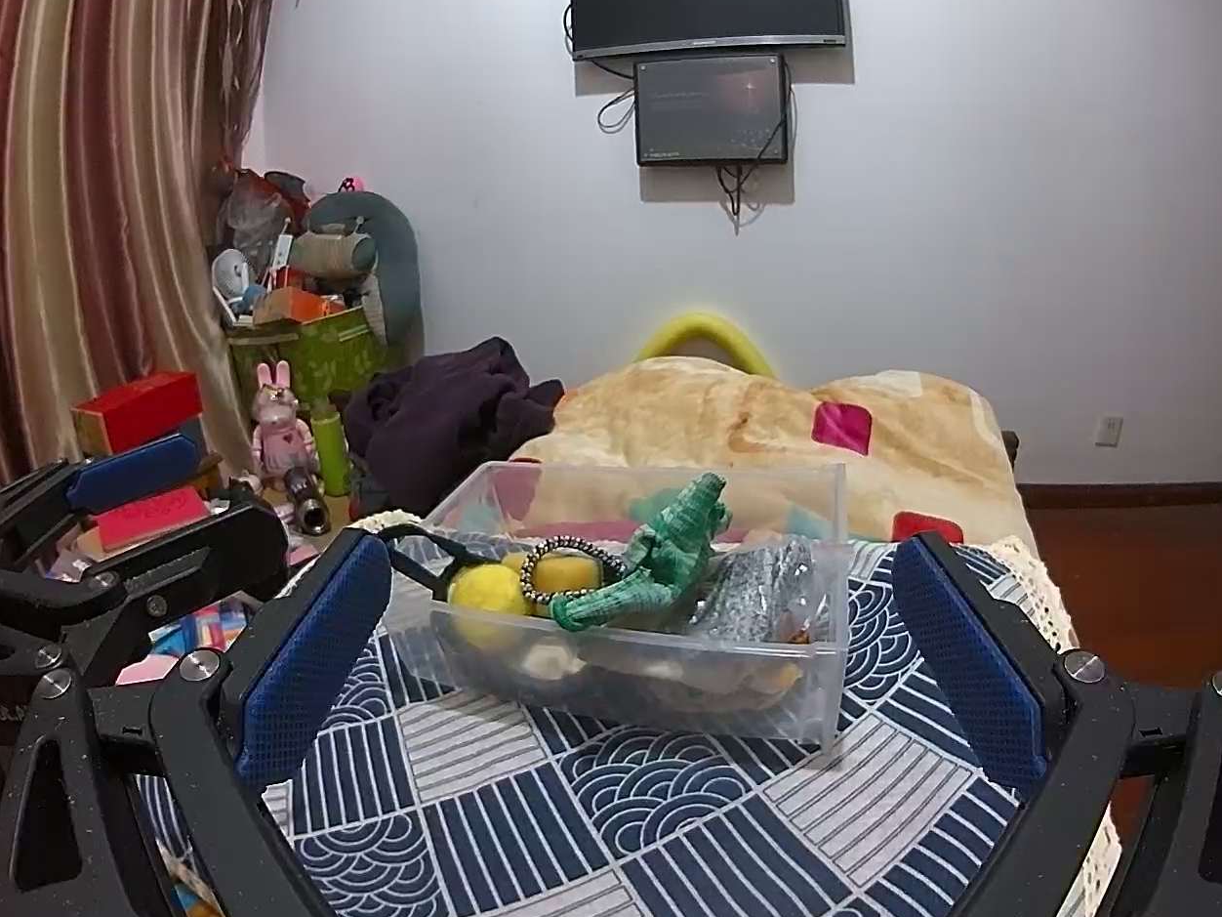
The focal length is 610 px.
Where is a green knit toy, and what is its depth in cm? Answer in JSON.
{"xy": [668, 550], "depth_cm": 26.0}
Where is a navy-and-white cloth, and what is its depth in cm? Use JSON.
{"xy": [489, 845], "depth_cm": 20.6}
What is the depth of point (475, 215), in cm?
176.8
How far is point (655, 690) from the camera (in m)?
0.258
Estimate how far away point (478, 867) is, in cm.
19.3
